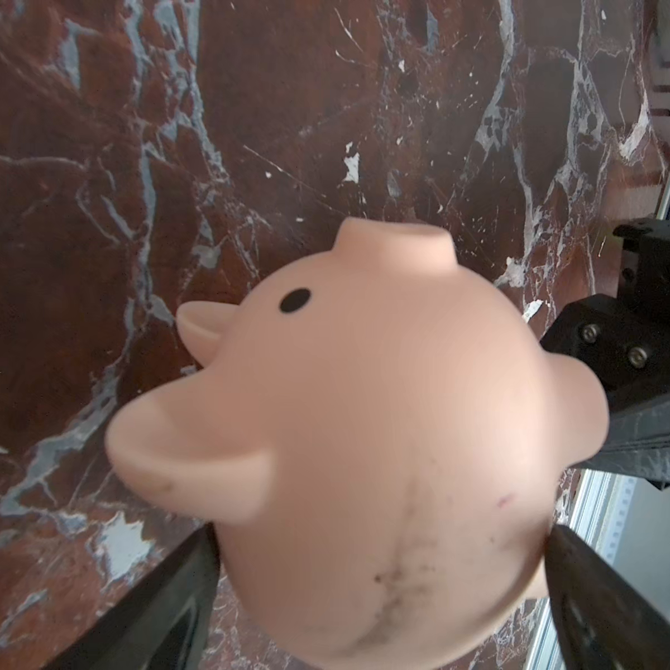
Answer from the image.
For a straight-on approach to the peach piggy bank, shift the end effector 0.1 cm to the left and 4.1 cm up.
